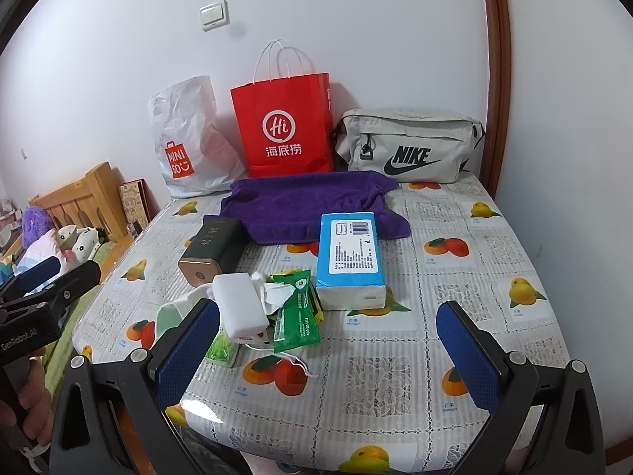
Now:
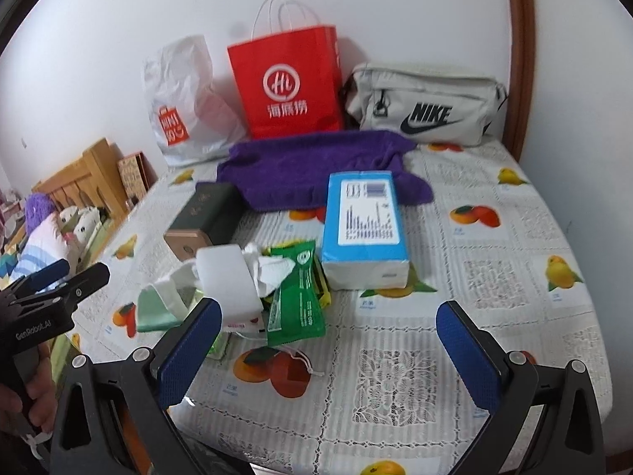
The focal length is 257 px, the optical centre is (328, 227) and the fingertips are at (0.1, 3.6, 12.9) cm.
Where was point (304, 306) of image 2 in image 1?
[302, 321]
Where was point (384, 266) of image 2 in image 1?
[366, 290]
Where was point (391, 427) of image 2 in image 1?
[375, 418]
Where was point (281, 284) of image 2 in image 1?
[284, 304]
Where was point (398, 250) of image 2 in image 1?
[377, 277]
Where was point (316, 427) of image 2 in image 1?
[313, 418]
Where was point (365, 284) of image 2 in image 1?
[351, 305]
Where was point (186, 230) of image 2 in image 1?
[199, 258]
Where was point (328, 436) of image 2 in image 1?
[323, 425]
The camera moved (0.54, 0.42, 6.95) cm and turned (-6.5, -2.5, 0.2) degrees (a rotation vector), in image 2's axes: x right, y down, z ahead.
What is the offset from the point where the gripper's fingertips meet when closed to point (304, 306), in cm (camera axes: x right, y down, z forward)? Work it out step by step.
In image 1: (302, 321)
Lens distortion: too large to triangulate
Estimated depth: about 23.1 cm
Right of the camera: about -2.3 cm
Down from the camera: about 7.3 cm
Offset = (right, down, depth) - fingertips = (-2.3, 7.3, 23.1) - (0.1, 3.6, 12.9) = (-2.4, 3.7, 10.2) cm
Between the fingers? no
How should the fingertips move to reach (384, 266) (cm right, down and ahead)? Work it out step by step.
In image 1: (366, 290)
Lens distortion: small
With the camera's turn undone = (366, 290) rotated by (6.5, 2.5, -0.2) degrees = (377, 260)
Parallax in x = 377 - 384 = -7 px, too small to triangulate
Estimated depth: about 25.5 cm
Right of the camera = (x - centre x) * depth / focal length = (384 - 328) * 25.5 / 257 = 5.6 cm
Down from the camera = (y - centre y) * depth / focal length = (266 - 227) * 25.5 / 257 = 3.9 cm
Offset = (right, down, depth) - fingertips = (5.6, 3.9, 25.5) - (0.1, 3.6, 12.9) = (5.5, 0.3, 12.6) cm
Between the fingers? no
